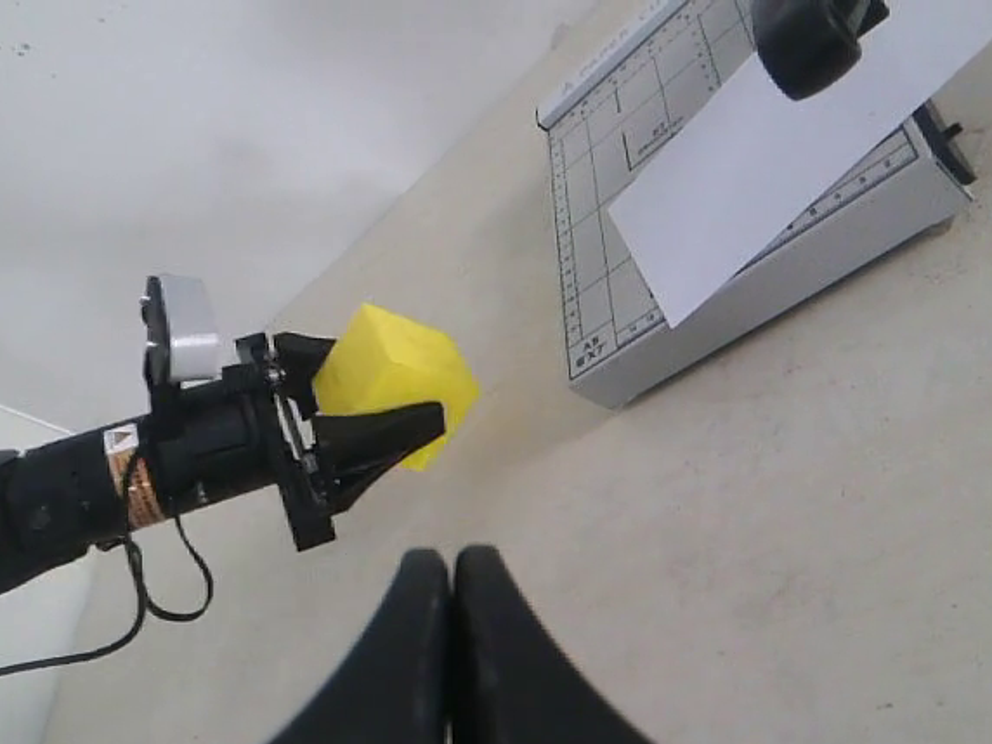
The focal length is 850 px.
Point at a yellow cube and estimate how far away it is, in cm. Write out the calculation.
Position in the image: (391, 363)
Edge pixels: (336, 343), (460, 423)
Apparent size = sqrt((460 - 336)**2 + (423 - 343)**2) = 148 px
Actual size ~ 7.9 cm
Distance = focal length * actual size / apparent size = 850 * 7.9 / 148 = 45.4 cm
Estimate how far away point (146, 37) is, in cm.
66.9
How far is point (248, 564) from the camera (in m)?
0.722
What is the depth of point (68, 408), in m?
1.035
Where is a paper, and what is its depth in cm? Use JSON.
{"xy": [760, 155], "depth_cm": 37.2}
